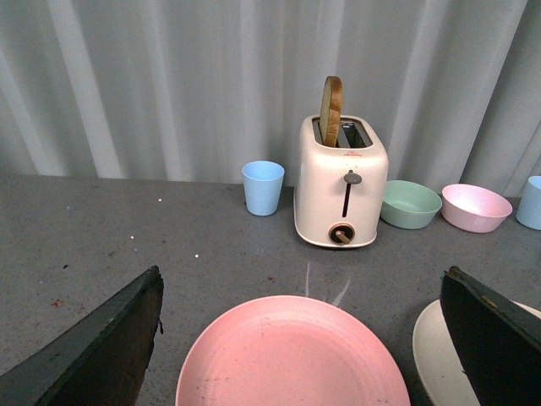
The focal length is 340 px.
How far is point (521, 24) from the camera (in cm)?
57.2
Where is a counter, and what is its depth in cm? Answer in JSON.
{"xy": [127, 228], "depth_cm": 59.3}
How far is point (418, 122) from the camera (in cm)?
68.7
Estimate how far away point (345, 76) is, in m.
0.642
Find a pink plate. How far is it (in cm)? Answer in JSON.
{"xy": [291, 356], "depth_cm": 39.2}
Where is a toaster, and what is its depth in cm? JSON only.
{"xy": [340, 182], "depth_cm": 48.4}
